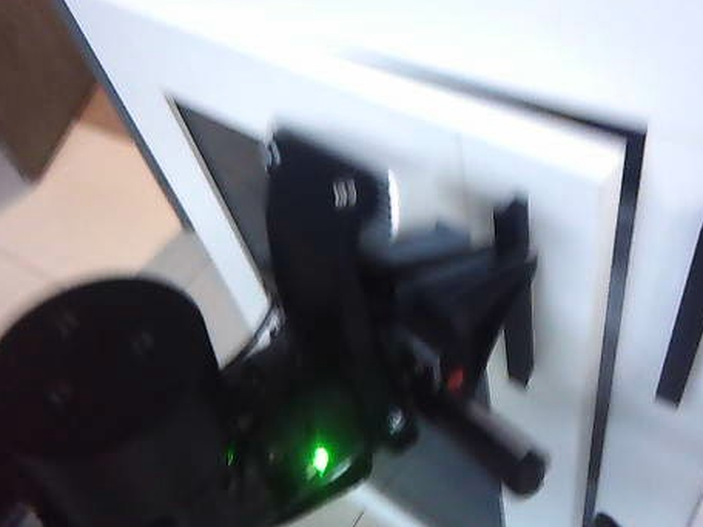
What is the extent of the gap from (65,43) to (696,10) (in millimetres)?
1912

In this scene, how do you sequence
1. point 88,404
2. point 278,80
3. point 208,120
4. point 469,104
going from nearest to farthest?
1. point 88,404
2. point 469,104
3. point 278,80
4. point 208,120

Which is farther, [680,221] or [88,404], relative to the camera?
[680,221]

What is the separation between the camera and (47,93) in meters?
1.825

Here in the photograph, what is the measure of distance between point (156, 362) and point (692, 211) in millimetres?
221

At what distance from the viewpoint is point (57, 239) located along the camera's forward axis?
165.0cm

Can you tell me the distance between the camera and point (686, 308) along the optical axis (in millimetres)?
317

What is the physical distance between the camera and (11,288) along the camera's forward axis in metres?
1.571

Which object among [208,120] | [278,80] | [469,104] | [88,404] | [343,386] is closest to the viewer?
[88,404]

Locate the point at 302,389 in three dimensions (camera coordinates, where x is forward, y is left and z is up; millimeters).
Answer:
(253, 17, -45)

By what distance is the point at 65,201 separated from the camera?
1.740 m

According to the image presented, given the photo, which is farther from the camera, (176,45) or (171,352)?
(176,45)

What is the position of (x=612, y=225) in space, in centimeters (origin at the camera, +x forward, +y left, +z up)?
(31.6, -11.9, 1.7)

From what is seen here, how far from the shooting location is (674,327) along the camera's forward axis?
33.3 cm

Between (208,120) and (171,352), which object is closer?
(171,352)

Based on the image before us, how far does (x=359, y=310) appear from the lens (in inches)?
9.84

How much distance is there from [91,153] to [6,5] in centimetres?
38.8

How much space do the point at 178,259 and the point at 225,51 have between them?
1.167 metres

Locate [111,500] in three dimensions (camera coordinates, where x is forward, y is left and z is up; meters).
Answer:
(0.189, 0.063, -0.063)

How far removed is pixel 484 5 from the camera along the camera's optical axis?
0.909 ft

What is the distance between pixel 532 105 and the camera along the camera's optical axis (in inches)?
11.81

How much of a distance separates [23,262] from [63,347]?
1.559m
